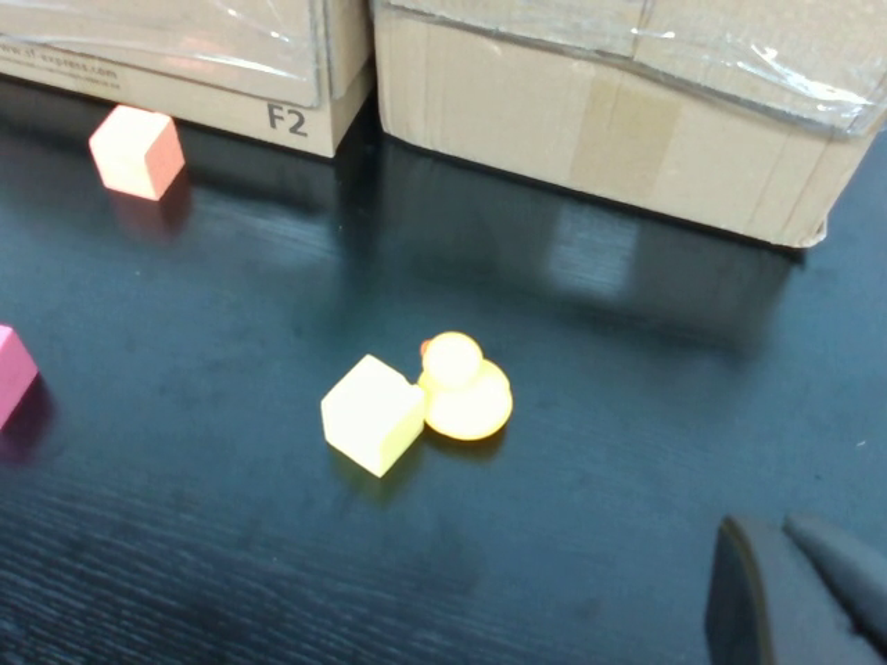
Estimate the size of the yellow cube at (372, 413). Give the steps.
Real span ≈ 4.9 cm
Endpoints: (344, 453), (401, 374)
Span in the image = √((401 - 344)² + (453 - 374)²) = 97 px
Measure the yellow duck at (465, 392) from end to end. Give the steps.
Real span ≈ 5.4 cm
Endpoints: (454, 332), (475, 440)
Span in the image = √((475 - 454)² + (440 - 332)²) = 110 px
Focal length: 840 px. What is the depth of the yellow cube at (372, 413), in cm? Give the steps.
Depth = focal length · real span / span in the image = 840 · 4.9 / 97 = 42.4 cm
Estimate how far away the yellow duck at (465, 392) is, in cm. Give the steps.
Depth = focal length · real span / span in the image = 840 · 5.4 / 110 = 41.2 cm
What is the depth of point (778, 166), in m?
0.465
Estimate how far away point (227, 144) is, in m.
0.541
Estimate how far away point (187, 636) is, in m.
0.362
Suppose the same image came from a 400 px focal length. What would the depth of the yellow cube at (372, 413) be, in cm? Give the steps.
Depth = focal length · real span / span in the image = 400 · 4.9 / 97 = 20.2 cm
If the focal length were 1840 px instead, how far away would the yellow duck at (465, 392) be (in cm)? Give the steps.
Depth = focal length · real span / span in the image = 1840 · 5.4 / 110 = 90.3 cm
